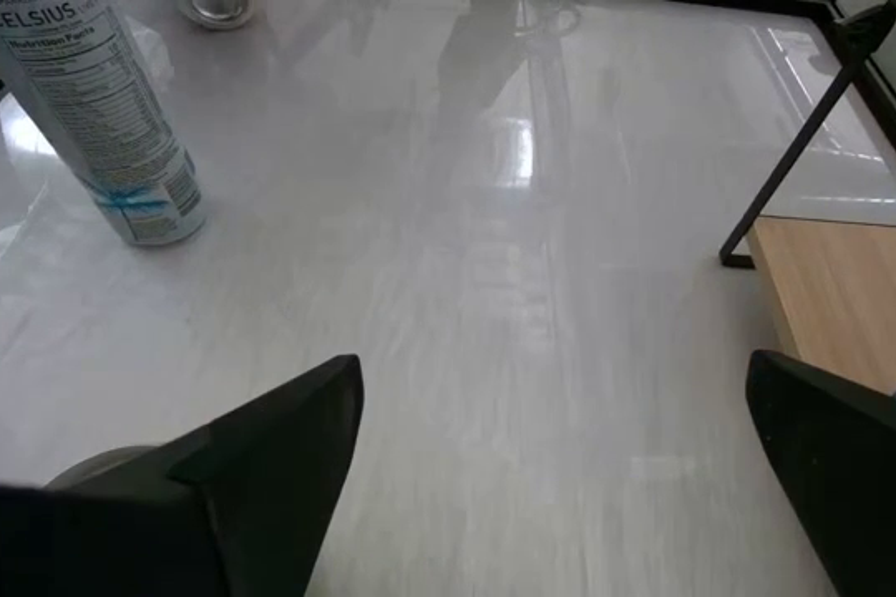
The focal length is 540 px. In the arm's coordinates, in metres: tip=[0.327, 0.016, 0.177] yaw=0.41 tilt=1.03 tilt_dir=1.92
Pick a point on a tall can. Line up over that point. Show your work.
Tall can: pixel (58, 47)
Going straight down, the gripper lands at: (491, 577)
Offset right in the picture ≈ -0.197 m
Offset up in the picture ≈ 0.169 m
Picture right, in the arm's axes = (cos(yaw), sin(yaw)) = (cos(0.41), sin(0.41)) = (0.917, 0.399)
Picture up, in the arm's axes = (-sin(yaw), cos(yaw)) = (-0.399, 0.917)
Move = offset right × picture right + offset up × picture up = -0.197 × (0.917, 0.399) + 0.169 × (-0.399, 0.917) = (-0.248, 0.076) m
Target = tip + move = (0.327, 0.016) + (-0.248, 0.076) = (0.079, 0.092) m
Length of the move = √((-0.248)² + 0.076²) = 0.259 m
Lined up before the move (within 0.02 m)? 0.259 ≥ 0.02, so no
